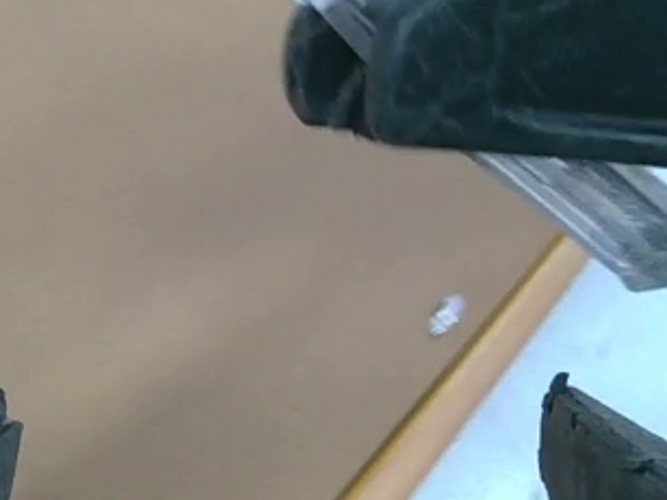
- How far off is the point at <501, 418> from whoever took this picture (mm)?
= 379
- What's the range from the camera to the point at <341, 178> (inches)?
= 14.9
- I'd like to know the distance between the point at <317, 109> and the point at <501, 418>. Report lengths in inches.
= 11.4
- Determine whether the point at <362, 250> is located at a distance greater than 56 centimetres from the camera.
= no
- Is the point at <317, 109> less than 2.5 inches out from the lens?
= no
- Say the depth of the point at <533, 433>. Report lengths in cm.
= 38.5
